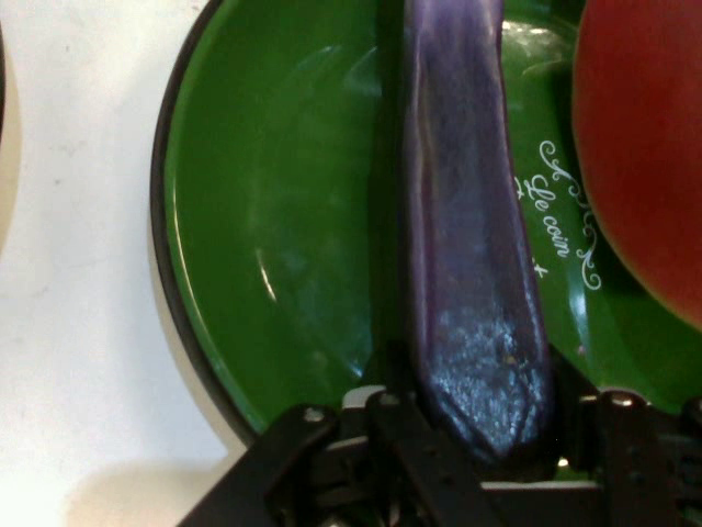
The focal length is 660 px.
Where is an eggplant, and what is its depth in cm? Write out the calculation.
Pixel: (471, 254)
Edge pixels: (408, 237), (522, 222)
Size in the image = sqrt((522 - 408)^2 + (237 - 222)^2) = 115 px
Real size: about 3.0 cm
Depth = focal length * real size / size in the image = 660 * 3.0 / 115 = 17.2 cm
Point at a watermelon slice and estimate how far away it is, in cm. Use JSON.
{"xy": [646, 153], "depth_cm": 18.9}
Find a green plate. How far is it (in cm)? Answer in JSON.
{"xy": [286, 242], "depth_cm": 21.5}
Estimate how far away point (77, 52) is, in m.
0.227
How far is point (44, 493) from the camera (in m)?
0.191
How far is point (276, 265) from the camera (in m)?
0.212
